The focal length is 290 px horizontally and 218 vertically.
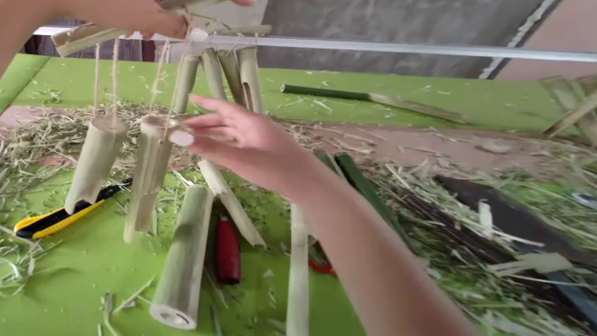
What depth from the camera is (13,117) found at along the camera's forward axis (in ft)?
1.553

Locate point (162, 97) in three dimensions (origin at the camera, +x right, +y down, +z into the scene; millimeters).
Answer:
(-332, -241, 725)

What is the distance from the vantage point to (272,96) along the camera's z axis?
1.018 m

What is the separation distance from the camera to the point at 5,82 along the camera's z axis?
0.598 meters

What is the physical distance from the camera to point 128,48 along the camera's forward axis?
1.645 m

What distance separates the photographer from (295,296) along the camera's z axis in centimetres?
38.4

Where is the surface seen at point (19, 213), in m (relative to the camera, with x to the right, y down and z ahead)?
(-0.358, 0.107, 0.318)

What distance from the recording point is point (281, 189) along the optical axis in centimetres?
23.3

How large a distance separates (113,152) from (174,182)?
0.245 m

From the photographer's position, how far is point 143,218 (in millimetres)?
354

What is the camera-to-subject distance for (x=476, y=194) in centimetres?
74.5

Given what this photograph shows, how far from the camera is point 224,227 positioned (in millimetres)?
426

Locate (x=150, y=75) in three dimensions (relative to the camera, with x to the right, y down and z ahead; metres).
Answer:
(-0.463, -0.413, 0.887)
